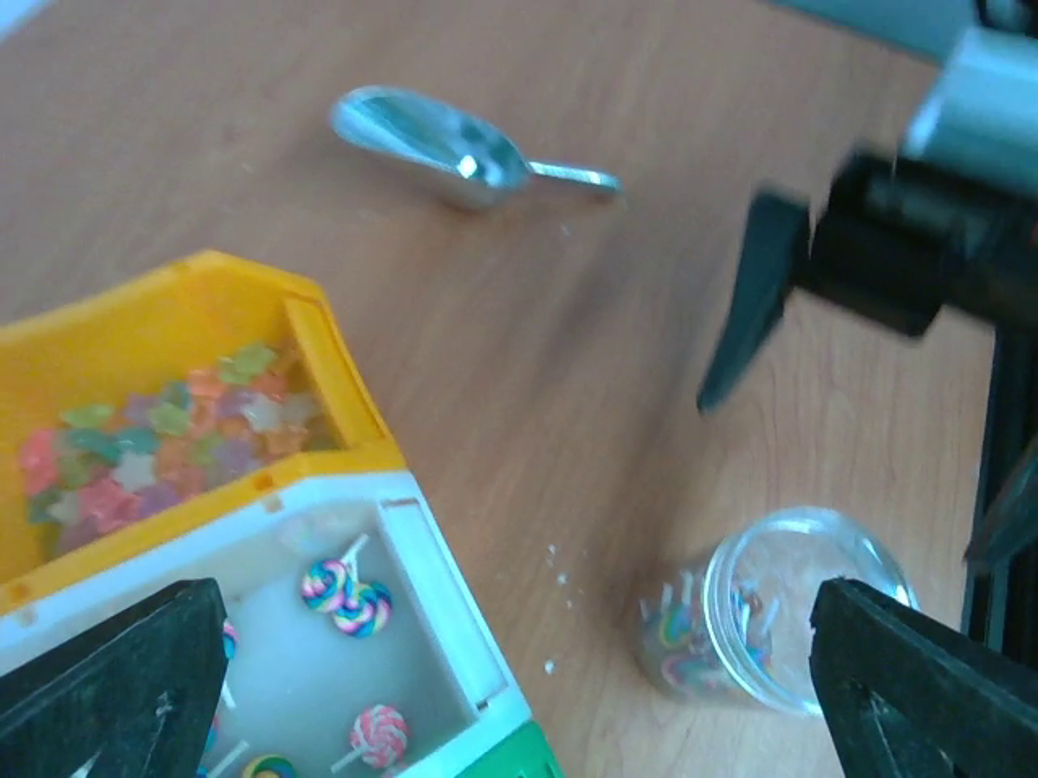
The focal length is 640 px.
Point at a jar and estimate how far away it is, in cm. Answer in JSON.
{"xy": [722, 616], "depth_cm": 20.5}
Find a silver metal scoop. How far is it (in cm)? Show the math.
Position in the image: (471, 162)
Edge pixels: (453, 203), (488, 123)
Span in the image = √((488 − 453)² + (203 − 123)²) = 87 px
Real span ≈ 5.6 cm
Distance = focal length × real span / span in the image = 640 × 5.6 / 87 = 41.2 cm
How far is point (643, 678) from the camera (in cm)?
29.9
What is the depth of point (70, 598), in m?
0.222
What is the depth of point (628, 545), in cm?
32.6
